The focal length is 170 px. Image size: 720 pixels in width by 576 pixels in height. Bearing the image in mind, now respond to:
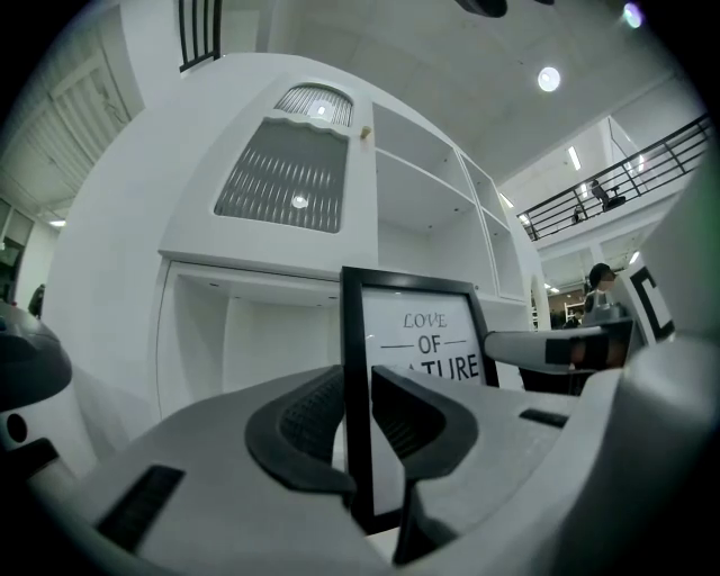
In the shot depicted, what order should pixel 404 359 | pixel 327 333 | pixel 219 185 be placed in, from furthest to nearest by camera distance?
pixel 327 333 > pixel 219 185 > pixel 404 359

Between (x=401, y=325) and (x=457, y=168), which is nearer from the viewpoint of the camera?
(x=401, y=325)

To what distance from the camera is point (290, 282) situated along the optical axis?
19.0 centimetres

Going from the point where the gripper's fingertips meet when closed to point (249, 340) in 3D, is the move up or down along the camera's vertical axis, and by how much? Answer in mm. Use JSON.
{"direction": "down", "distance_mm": 70}

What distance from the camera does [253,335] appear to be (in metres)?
0.347

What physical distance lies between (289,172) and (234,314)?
1.053ft

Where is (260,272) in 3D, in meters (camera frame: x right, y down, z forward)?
(-0.116, -0.017, 0.178)

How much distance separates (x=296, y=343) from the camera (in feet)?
1.255

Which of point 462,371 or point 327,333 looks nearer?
point 462,371

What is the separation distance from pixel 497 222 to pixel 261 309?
873 millimetres

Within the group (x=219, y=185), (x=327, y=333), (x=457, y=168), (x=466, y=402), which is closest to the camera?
(x=466, y=402)

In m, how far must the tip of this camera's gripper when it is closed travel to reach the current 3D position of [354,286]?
0.056

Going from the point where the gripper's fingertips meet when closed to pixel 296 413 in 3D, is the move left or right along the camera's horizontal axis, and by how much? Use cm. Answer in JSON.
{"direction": "left", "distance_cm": 3.4}

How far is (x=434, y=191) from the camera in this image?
45.2cm

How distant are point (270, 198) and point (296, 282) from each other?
122 mm

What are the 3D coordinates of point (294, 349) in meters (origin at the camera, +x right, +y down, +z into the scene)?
(-0.161, 0.150, 0.378)

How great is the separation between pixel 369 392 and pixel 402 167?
47.8 cm

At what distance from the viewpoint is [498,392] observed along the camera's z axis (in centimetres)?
5.3

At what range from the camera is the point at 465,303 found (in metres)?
0.133

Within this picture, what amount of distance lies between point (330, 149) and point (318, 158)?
4.1cm

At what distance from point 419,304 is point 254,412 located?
0.384 ft

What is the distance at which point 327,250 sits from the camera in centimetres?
20.6

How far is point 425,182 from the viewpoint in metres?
0.422

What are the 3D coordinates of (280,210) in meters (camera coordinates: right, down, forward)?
(-0.105, -0.099, 0.197)

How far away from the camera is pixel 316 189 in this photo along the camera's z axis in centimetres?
22.7

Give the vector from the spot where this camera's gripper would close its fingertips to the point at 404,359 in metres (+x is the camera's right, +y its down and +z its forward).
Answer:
(0.022, -0.003, 0.000)

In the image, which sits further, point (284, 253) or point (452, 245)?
point (452, 245)
